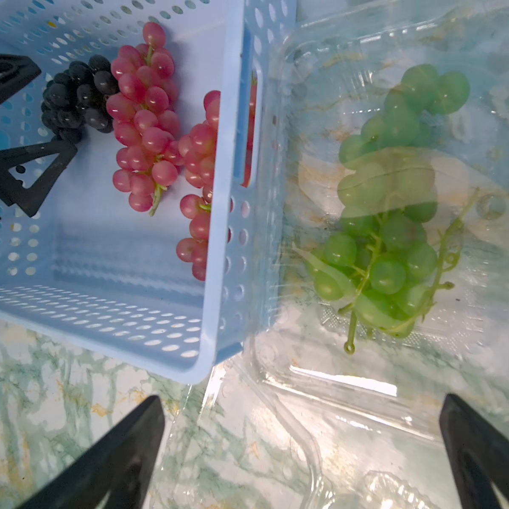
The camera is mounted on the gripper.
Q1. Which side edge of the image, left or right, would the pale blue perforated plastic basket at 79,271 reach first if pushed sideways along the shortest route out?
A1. Left.

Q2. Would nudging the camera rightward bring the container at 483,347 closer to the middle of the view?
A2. Yes.

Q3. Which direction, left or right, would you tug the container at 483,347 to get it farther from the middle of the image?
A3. Right.

